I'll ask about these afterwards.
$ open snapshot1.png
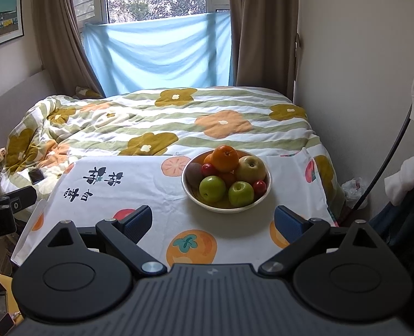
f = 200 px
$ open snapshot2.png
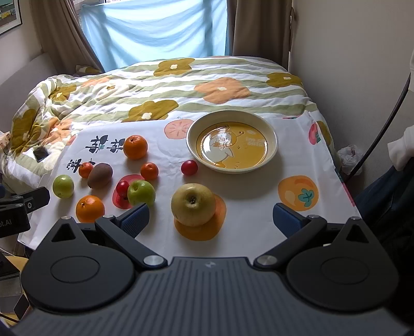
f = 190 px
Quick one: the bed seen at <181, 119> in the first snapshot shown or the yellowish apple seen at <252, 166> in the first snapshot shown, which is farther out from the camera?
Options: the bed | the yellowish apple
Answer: the bed
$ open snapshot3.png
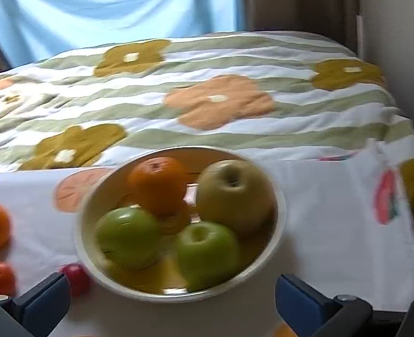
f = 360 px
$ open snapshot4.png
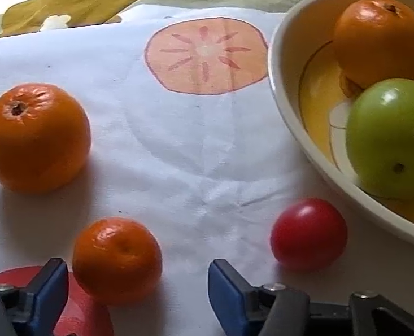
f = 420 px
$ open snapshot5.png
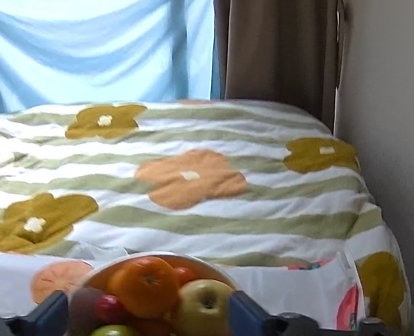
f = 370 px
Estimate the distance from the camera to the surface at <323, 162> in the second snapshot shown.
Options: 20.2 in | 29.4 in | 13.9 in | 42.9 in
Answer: 13.9 in
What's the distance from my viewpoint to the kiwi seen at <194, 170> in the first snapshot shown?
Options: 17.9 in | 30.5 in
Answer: 17.9 in
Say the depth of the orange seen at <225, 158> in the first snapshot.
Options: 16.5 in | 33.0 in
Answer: 16.5 in
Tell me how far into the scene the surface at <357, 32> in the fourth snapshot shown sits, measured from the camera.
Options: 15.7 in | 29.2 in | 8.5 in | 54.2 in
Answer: 8.5 in
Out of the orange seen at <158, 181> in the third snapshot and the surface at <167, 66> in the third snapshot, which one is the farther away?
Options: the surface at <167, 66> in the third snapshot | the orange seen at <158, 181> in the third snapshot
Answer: the surface at <167, 66> in the third snapshot
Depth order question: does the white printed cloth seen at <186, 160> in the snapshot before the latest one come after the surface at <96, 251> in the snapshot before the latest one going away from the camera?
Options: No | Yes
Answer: Yes
